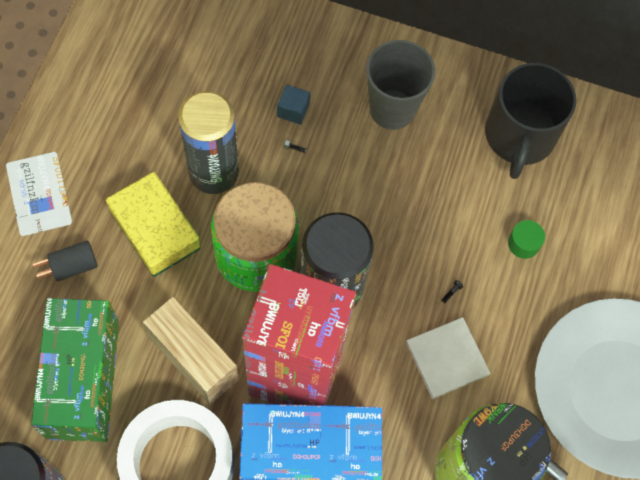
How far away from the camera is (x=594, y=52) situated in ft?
4.48

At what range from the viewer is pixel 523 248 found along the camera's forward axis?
1079 millimetres

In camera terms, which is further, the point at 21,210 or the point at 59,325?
the point at 21,210

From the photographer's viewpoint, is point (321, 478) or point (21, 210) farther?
point (21, 210)

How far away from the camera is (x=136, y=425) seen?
97.4 centimetres

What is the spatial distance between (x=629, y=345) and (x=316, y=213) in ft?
1.14

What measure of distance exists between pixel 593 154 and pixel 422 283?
0.24 metres

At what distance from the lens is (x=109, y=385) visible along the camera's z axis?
1.01 metres

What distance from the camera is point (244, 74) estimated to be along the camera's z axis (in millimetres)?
1167

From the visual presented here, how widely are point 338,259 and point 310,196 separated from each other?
0.556ft

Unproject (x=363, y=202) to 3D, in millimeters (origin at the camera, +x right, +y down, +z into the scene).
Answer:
(46, -40, 1117)

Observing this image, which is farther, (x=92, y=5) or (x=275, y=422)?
(x=92, y=5)

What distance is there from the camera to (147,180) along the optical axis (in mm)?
1080

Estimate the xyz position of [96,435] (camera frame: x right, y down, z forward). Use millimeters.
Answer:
(-209, 183, 985)

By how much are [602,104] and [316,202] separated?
1.119ft

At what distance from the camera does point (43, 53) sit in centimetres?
202.6

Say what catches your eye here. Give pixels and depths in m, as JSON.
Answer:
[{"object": "cube", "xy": [293, 104], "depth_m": 1.124}, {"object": "cup", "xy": [400, 80], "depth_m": 1.145}]

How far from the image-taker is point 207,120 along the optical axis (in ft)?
3.26
